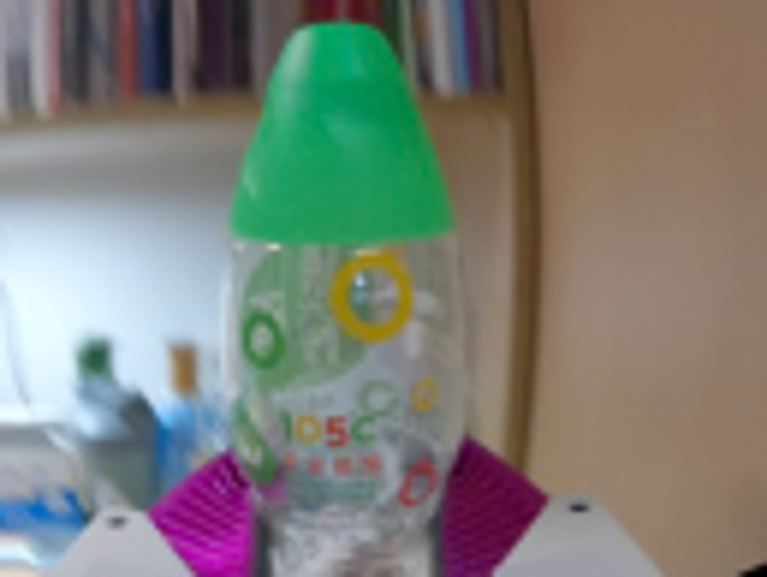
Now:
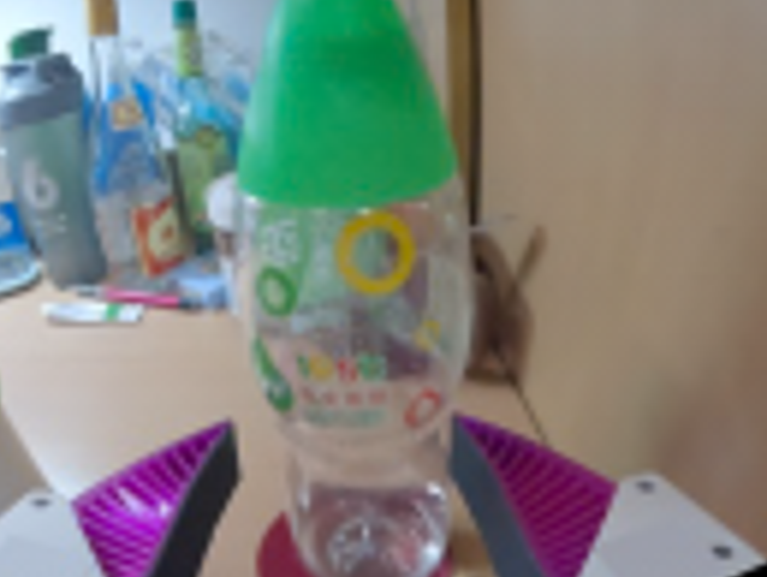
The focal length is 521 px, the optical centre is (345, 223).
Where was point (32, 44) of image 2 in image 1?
[99, 358]
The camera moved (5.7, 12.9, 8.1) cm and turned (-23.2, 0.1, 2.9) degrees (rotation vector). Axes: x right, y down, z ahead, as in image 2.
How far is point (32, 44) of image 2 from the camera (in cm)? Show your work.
Match in image 1: (99, 358)
Lens distortion: too large to triangulate
Depth by eye ≈ 44.1 cm
